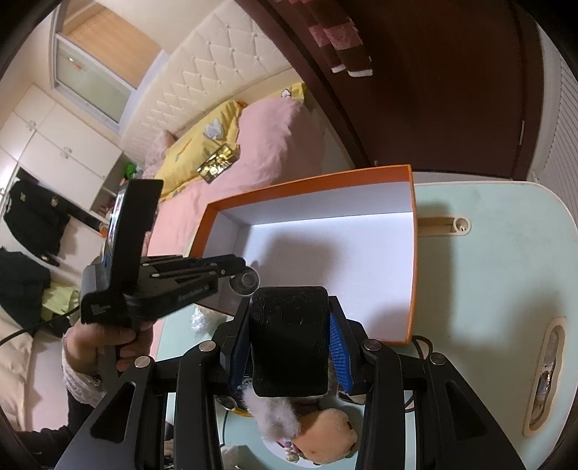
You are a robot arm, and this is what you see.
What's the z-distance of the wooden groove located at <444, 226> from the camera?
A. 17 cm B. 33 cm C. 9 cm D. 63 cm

A

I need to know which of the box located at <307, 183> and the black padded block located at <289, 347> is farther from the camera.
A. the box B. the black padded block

A

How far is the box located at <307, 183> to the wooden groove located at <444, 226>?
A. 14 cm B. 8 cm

A

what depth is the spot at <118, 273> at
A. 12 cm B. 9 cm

A

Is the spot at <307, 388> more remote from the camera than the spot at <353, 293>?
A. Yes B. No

B

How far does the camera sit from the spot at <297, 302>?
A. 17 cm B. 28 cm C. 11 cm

C

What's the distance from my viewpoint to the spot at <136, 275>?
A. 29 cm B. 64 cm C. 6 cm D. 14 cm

D

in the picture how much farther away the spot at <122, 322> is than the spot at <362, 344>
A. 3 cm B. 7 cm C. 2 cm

B

